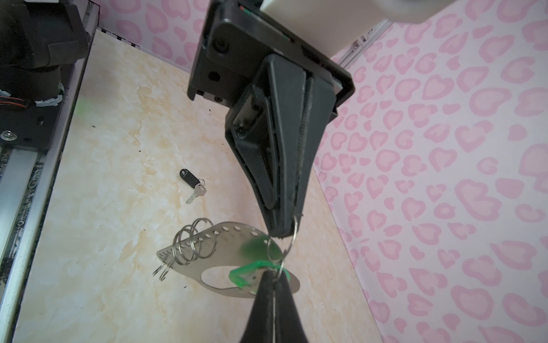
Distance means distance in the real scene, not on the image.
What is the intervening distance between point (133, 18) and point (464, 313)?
110.3 centimetres

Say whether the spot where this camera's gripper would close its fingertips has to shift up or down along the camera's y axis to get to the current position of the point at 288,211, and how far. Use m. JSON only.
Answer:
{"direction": "up", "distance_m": 0.033}

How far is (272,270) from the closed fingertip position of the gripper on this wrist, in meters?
0.005

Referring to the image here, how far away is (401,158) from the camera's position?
61.2 cm

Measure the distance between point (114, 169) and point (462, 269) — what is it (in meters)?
0.797

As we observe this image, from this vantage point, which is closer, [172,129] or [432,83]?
[172,129]

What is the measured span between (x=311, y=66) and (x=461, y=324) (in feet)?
2.301

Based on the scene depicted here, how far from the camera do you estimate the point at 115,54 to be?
43.8cm

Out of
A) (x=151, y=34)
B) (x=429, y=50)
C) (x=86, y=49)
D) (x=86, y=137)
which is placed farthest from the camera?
(x=429, y=50)

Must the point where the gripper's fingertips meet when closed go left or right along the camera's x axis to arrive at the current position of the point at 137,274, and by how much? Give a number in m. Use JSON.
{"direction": "left", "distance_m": 0.193}

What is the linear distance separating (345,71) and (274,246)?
117 mm

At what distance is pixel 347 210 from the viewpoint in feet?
2.332

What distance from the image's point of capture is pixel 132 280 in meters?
0.269

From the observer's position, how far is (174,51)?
59.7 centimetres

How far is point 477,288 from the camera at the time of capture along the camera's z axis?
460 millimetres

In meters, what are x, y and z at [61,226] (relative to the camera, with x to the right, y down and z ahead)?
(-0.276, 0.066, 0.250)

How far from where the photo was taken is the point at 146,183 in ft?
1.132

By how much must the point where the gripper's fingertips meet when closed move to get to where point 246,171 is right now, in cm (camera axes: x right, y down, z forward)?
(-1.5, -5.1, 2.5)

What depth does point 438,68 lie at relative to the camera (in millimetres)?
578

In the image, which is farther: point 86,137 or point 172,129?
point 172,129

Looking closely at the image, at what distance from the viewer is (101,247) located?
266 millimetres

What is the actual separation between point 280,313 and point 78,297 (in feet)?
0.996

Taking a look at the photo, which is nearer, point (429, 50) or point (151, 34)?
point (151, 34)

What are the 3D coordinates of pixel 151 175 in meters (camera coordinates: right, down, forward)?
(-0.225, 0.005, 0.358)

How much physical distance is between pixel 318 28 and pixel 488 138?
0.648 metres

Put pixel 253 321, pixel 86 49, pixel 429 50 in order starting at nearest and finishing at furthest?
pixel 253 321, pixel 86 49, pixel 429 50

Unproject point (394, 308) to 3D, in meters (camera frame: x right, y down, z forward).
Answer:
(0.363, 0.379, 0.570)
